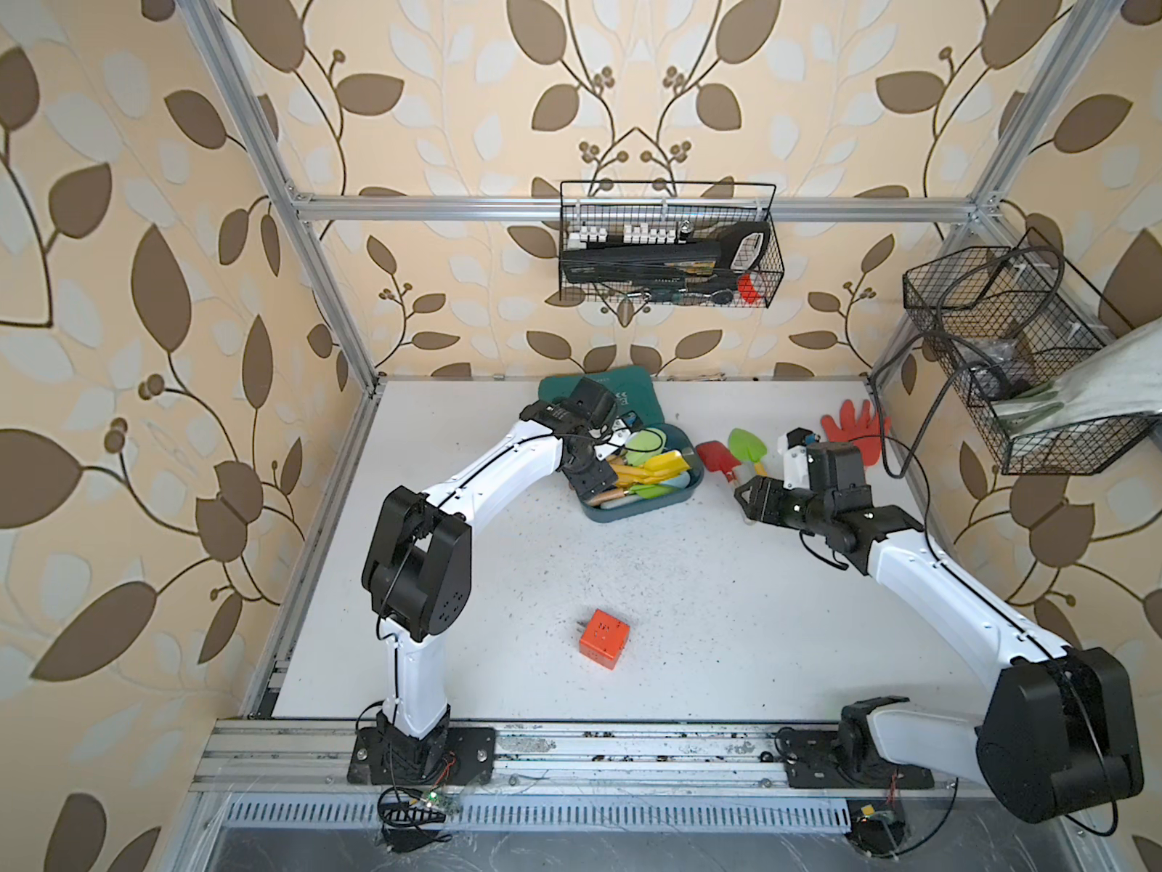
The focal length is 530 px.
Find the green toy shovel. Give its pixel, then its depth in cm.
(748, 447), 108.0 cm
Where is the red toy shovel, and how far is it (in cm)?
(714, 455), 108.8 cm
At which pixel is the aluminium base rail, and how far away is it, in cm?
(602, 753), 76.5 cm
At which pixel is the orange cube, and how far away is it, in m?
(604, 638), 0.808 m
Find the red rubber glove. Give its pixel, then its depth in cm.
(851, 428), 114.1 cm
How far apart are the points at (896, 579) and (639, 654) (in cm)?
42.8
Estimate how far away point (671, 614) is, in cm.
89.3
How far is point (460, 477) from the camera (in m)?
0.557
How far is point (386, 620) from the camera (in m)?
0.551
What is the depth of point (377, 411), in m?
1.192
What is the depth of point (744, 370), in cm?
124.9
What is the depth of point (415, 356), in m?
1.213
